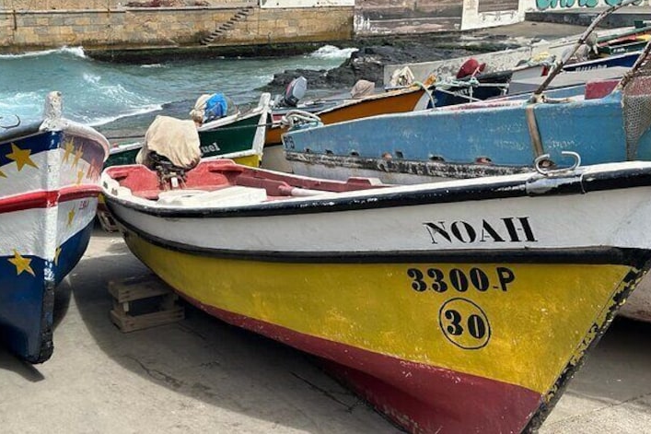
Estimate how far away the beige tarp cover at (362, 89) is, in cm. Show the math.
Edges: (350, 91), (375, 91)
Actual size ≈ 36.8 cm
Size in pixels = 375 - 350 = 25 px
Focal length ≈ 760 px
Depth = focal length · actual size / size in pixels = 760 · 36.8 / 25 = 1118.7 cm
